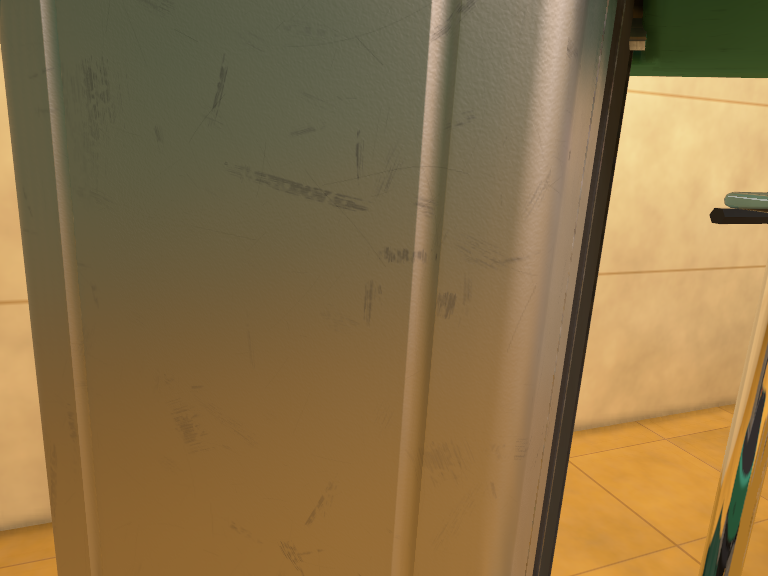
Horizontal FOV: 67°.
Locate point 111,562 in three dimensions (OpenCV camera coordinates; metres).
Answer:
(-0.068, 0.069, 0.145)

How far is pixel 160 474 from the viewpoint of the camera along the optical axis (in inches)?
5.14

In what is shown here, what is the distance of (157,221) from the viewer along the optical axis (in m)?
0.115

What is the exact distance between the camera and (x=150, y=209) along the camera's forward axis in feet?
0.376

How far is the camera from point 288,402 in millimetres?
111

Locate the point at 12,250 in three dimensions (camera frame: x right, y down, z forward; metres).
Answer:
(-0.637, -0.064, 0.990)

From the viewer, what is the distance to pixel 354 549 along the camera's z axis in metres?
0.113

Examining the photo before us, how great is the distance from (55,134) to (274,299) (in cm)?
6.1

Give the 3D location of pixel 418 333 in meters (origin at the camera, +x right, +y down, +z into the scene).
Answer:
(0.006, 0.008, 0.098)

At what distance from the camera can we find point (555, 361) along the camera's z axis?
0.131 metres

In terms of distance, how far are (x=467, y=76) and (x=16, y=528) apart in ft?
4.402

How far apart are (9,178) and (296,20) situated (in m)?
1.071

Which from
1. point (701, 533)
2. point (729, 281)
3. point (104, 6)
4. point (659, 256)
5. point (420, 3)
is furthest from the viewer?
point (729, 281)

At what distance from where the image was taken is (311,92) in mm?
95

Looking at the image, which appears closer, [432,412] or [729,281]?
[432,412]

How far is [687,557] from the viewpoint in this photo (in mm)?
1123

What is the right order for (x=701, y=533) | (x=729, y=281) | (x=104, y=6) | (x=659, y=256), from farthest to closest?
(x=729, y=281), (x=659, y=256), (x=701, y=533), (x=104, y=6)

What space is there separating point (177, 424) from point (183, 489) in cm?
1.6

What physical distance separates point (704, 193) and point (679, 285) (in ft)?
0.846

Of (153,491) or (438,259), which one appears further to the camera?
(153,491)

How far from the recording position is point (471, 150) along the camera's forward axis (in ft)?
0.286

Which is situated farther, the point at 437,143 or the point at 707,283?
the point at 707,283

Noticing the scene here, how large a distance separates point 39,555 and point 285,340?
3.957 ft
